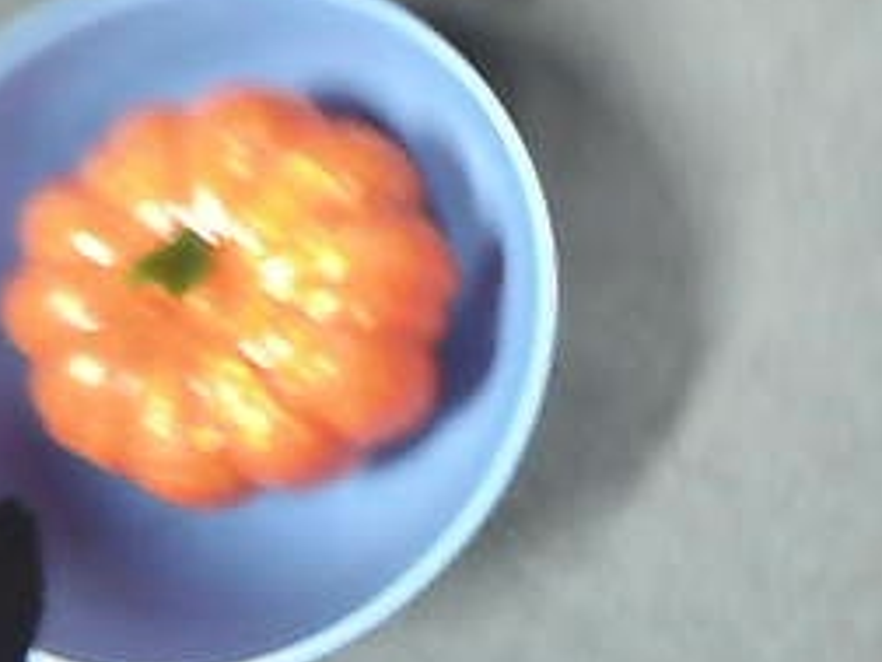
Q1. Picture-wise, is the pumpkin up or down from the bowl near (166,600)?
A1. up

Q2. Check this for me: is the pumpkin wider than 35 mm? True or false?
A2. true

